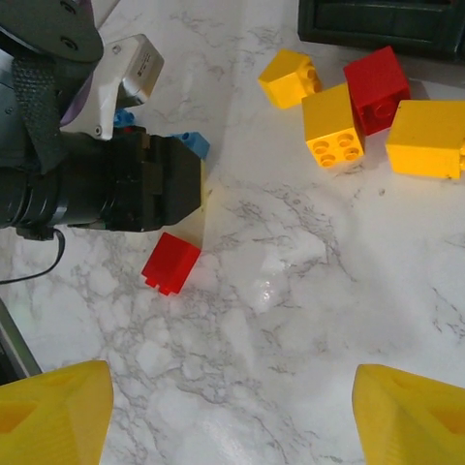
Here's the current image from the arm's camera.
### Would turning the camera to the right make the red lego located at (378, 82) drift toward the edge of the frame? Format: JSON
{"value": "no"}

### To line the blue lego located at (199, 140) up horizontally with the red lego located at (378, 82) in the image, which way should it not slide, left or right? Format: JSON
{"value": "left"}

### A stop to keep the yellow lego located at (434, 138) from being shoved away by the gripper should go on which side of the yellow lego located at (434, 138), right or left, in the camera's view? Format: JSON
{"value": "right"}

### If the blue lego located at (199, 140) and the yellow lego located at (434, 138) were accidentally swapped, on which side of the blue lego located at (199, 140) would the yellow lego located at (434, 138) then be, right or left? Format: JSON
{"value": "left"}

